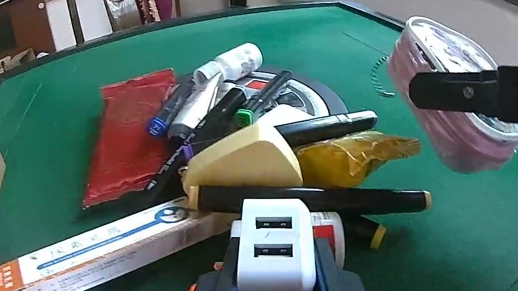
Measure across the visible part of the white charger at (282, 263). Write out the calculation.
Actual size ≈ 2.4 cm
Endpoints: (238, 263), (314, 263)
Size in the image = 314 − 238 = 76 px
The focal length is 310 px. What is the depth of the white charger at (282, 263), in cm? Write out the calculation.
Depth = focal length × actual size ÷ size in the image = 310 × 2.4 ÷ 76 = 9.8 cm
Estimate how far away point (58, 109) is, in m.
0.320
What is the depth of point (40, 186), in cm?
21.5
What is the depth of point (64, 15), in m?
1.566
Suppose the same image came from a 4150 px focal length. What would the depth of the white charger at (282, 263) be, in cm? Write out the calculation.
Depth = focal length × actual size ÷ size in the image = 4150 × 2.4 ÷ 76 = 131.1 cm
